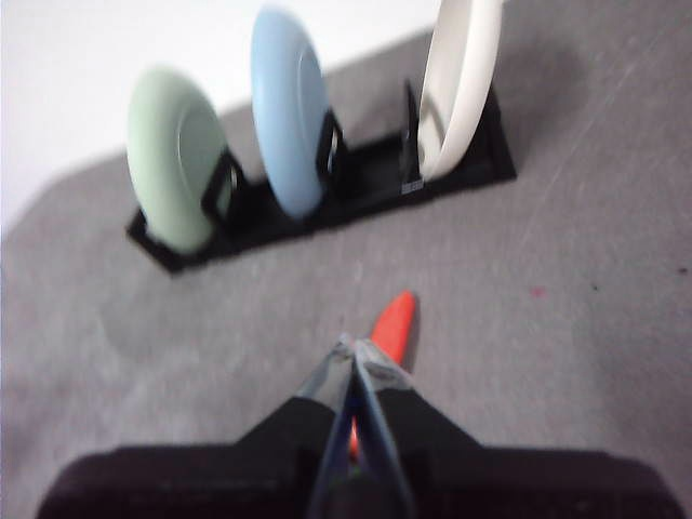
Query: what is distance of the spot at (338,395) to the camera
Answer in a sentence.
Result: Relative to the camera, the spot at (338,395) sits at a depth of 100 millimetres.
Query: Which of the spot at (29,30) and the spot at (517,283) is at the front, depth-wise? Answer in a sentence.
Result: The nearer to the camera, of the spot at (29,30) and the spot at (517,283), is the spot at (517,283).
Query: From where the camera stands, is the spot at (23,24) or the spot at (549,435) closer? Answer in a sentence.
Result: Between the spot at (23,24) and the spot at (549,435), the one more in the foreground is the spot at (549,435).
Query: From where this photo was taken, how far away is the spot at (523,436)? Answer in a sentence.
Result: In camera coordinates, the spot at (523,436) has a depth of 297 millimetres.
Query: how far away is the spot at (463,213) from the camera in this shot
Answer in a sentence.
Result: The camera sees the spot at (463,213) at a depth of 442 millimetres.
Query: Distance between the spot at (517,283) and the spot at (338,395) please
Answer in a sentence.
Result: Measured point to point, the spot at (517,283) and the spot at (338,395) are 298 millimetres apart.
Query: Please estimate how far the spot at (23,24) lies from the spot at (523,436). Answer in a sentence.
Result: From the spot at (23,24) to the spot at (523,436) it is 946 millimetres.
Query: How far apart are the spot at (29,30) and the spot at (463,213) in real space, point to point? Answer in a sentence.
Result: The spot at (29,30) and the spot at (463,213) sit about 797 millimetres from each other.
